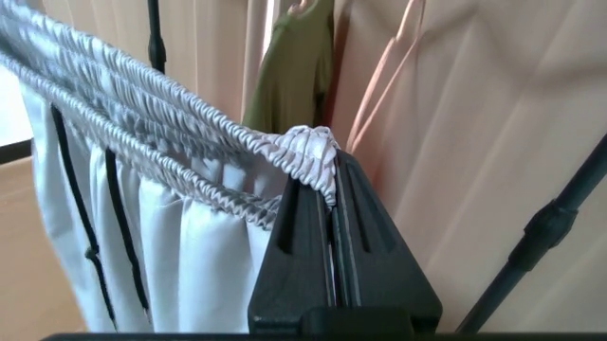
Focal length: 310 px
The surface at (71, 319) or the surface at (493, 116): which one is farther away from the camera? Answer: the surface at (71, 319)
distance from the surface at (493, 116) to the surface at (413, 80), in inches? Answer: 5.5 inches
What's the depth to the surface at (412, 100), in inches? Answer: 21.4 inches
